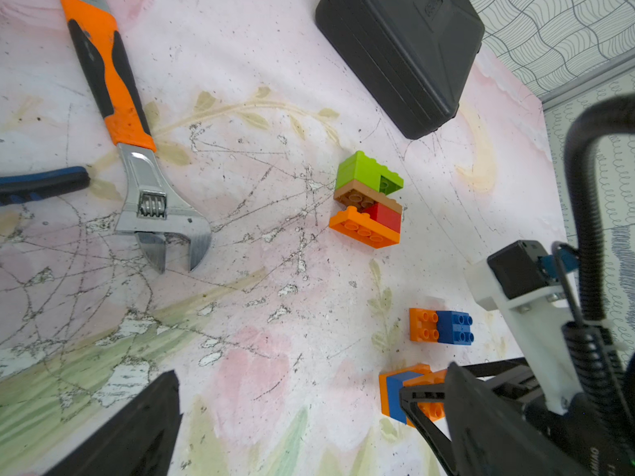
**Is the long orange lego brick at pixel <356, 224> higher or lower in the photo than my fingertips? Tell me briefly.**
In the photo, the long orange lego brick at pixel <356, 224> appears higher than the fingertips.

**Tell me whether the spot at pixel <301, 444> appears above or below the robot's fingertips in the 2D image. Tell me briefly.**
The spot at pixel <301, 444> appears below the robot's fingertips in the 2D image.

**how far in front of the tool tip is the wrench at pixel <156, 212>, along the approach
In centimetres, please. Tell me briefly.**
10.4 centimetres or so.

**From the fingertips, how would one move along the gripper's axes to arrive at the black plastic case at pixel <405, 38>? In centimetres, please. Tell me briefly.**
9.5 centimetres right, 12.6 centimetres up and 27.6 centimetres forward.

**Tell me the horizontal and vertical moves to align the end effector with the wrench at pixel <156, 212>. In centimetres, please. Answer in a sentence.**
The offset is 10.2 centimetres left and 1.7 centimetres up.

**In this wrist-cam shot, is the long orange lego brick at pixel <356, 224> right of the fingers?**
Yep

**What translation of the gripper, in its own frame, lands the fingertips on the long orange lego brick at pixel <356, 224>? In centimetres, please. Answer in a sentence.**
The hand-frame displacement from the fingertips to the long orange lego brick at pixel <356, 224> is 3.9 centimetres right, 2.1 centimetres down and 16.6 centimetres forward.

